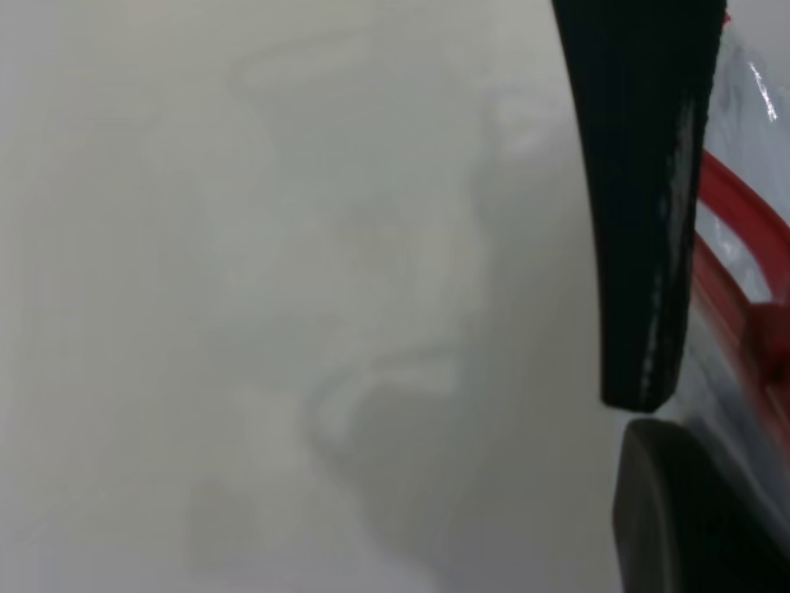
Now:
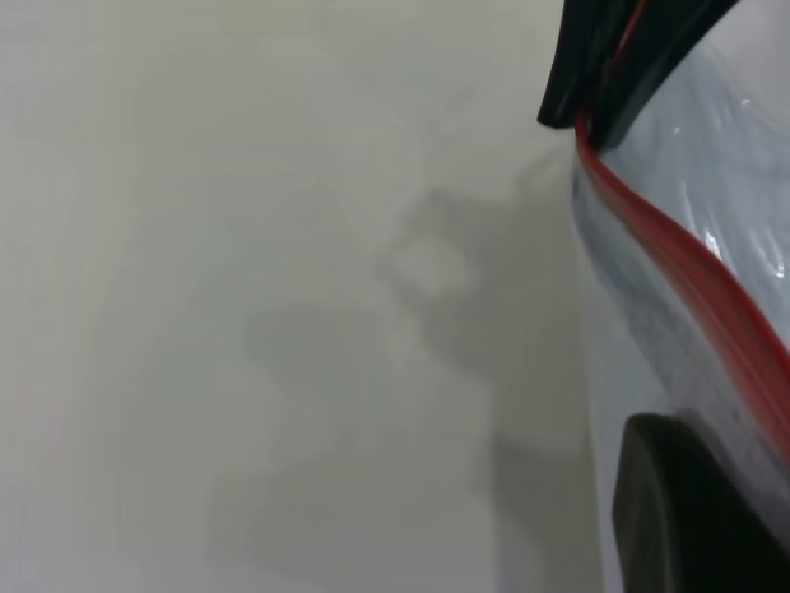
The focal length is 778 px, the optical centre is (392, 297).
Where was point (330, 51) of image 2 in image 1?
[232, 121]
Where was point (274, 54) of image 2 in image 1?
[170, 126]
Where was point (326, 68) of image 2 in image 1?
[228, 140]
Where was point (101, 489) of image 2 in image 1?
out of view
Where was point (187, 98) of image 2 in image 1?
[72, 183]
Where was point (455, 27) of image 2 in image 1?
[368, 87]
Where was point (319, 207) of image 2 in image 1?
[217, 305]
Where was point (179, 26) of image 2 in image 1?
[65, 99]
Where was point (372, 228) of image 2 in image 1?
[277, 328]
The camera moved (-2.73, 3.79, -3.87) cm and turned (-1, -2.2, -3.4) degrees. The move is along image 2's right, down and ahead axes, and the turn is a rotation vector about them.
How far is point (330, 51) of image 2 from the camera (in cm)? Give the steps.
In image 1: (232, 121)
Lens distortion: small
With the camera's turn undone = (232, 121) rotated by (1, 2.2, 3.4) degrees = (273, 100)
Parallax in x = 273 − 330 = -57 px
Pixels from centre = 273 − 392 = -119 px
Depth = (focal length × move right − pixels from centre × move ahead) / parallax = (778 × (-2.73) − (-119) × (-3.87)) / (-57) = (-2123.94 − 460.53) / (-57) = -2584.47 / (-57) = 45.3 cm
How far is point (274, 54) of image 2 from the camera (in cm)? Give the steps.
In image 1: (170, 126)
Lens distortion: small
With the camera's turn undone = (170, 126) rotated by (1, 2.2, 3.4) degrees = (212, 102)
Parallax in x = 212 − 274 = -62 px
Pixels from centre = 212 − 392 = -180 px
Depth = (focal length × move right − pixels from centre × move ahead) / parallax = (778 × (-2.73) − (-180) × (-3.87)) / (-62) = (-2123.94 − 696.6) / (-62) = -2820.54 / (-62) = 45.5 cm
